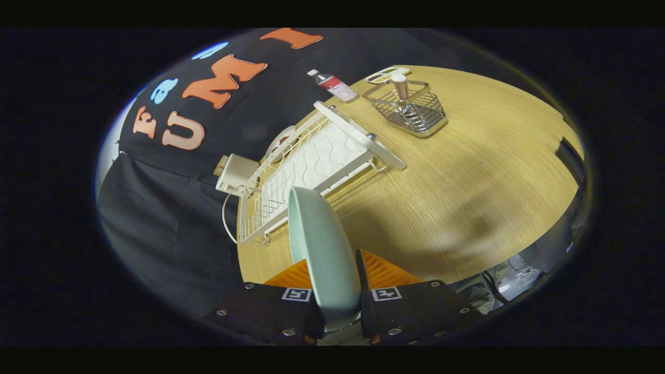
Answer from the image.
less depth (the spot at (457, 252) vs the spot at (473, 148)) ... spot at (457, 252)
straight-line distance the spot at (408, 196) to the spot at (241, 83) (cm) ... 80.0
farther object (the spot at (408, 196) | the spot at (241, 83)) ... spot at (241, 83)
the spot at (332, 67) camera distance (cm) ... 51.9
